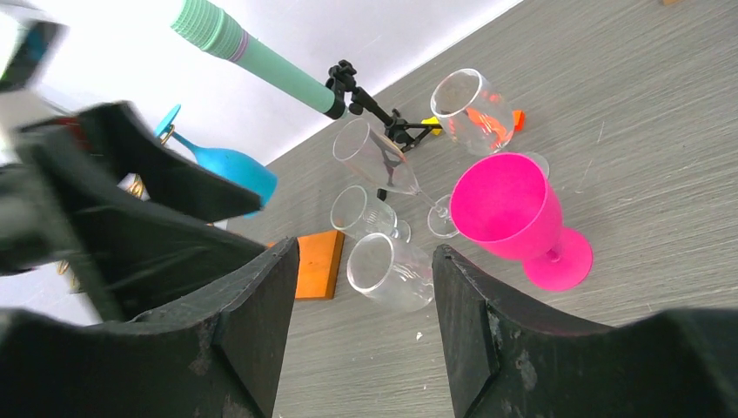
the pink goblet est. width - 0.069 meters
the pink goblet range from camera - 0.371 meters
